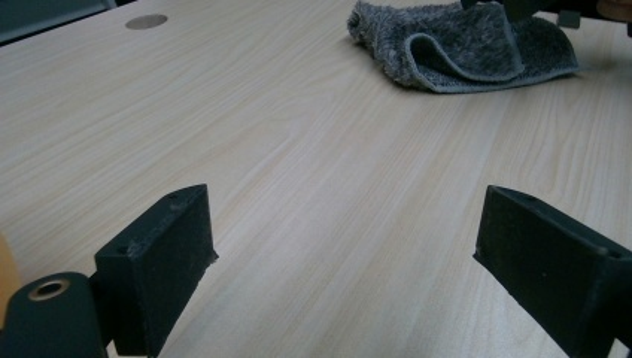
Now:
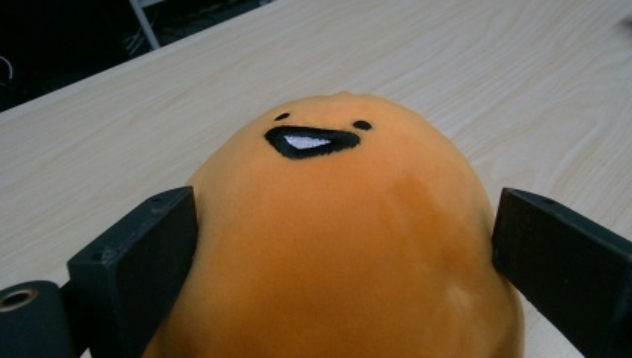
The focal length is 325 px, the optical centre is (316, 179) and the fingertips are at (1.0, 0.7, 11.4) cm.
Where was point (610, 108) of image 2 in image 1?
[306, 118]
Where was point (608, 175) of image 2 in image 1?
[281, 187]
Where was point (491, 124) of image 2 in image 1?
[190, 151]
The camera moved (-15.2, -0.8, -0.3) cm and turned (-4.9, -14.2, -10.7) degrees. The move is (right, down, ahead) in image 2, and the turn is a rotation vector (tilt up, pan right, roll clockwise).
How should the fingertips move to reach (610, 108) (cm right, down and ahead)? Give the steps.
Same point in image 1: (306, 118)
Lens distortion: small
With the camera's turn undone = (306, 118) rotated by (4.9, 14.2, 10.7) degrees = (403, 93)
Disparity in x = 403 − 610 = -207 px
Pixels from centre = 403 − 316 = 87 px
Depth = (focal length × move right − pixels from centre × move ahead) / disparity = (325 × (-15.2) − 87 × (-0.3)) / (-207) = (-4940 − (-26.1)) / (-207) = -4913.9 / (-207) = 23.7 cm
Right of the camera ≈ 21.7 cm
Down from the camera ≈ -5.3 cm
From the fingertips = (right, down, depth) − fingertips = (21.7, -5.3, 23.7) − (1.0, 0.7, 11.4) = (20.7, -6.0, 12.3) cm
Is that point where the fingertips would close? no
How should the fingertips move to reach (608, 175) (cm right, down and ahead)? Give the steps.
Same point in image 1: (281, 187)
Lens distortion: small
With the camera's turn undone = (281, 187) rotated by (4.9, 14.2, 10.7) degrees = (363, 160)
Disparity in x = 363 − 608 = -245 px
Pixels from centre = 363 − 316 = 47 px
Depth = (focal length × move right − pixels from centre × move ahead) / disparity = (325 × (-15.2) − 47 × (-0.3)) / (-245) = (-4940 − (-14.1)) / (-245) = -4925.9 / (-245) = 20.1 cm
Right of the camera ≈ 18.3 cm
Down from the camera ≈ -0.3 cm
From the fingertips = (right, down, depth) − fingertips = (18.3, -0.3, 20.1) − (1.0, 0.7, 11.4) = (17.3, -1.0, 8.7) cm
Is that point where the fingertips would close? no
